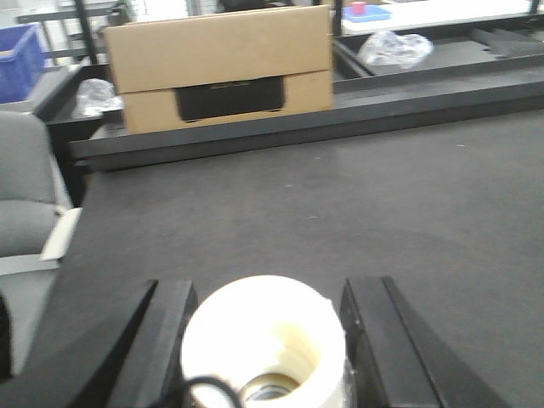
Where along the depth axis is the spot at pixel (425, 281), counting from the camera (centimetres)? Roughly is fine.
61 centimetres.

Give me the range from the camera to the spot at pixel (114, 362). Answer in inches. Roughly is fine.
3 inches.

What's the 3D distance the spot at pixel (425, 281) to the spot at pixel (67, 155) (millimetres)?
1157 millimetres.

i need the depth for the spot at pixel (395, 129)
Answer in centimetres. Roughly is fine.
102 centimetres.

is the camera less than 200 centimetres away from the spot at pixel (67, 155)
Yes.

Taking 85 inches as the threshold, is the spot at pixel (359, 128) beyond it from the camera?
No.

